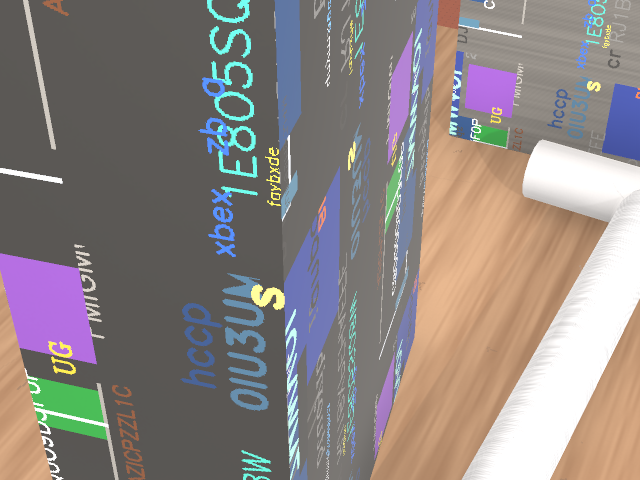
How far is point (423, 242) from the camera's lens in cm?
46.6

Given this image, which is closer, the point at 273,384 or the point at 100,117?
the point at 100,117

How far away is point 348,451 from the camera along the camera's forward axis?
0.310 metres

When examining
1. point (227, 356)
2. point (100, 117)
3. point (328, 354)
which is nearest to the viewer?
point (100, 117)

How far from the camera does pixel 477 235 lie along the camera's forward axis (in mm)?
470

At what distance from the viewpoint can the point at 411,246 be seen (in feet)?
1.200

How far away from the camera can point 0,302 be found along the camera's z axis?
0.437 metres

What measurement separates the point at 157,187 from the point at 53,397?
0.073 metres

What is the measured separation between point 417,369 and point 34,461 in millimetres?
143

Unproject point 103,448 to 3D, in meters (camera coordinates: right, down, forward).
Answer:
(-0.051, 0.049, 0.251)

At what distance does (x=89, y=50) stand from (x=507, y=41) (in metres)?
0.335

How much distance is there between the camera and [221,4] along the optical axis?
0.554 feet

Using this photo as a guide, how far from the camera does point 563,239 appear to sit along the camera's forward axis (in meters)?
0.468

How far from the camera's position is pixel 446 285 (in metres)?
0.444

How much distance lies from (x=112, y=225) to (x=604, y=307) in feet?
0.794

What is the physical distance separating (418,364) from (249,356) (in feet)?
0.656

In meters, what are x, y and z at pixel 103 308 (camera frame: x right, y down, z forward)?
(-0.045, 0.014, 0.221)

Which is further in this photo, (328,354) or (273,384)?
(328,354)

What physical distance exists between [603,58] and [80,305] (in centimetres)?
32.0

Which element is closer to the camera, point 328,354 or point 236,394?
point 236,394

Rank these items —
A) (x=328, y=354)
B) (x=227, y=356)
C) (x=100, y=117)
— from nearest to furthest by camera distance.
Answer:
(x=100, y=117)
(x=227, y=356)
(x=328, y=354)

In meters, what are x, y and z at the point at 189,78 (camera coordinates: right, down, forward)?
(-0.022, -0.027, 0.179)

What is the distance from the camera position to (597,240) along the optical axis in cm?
46.7
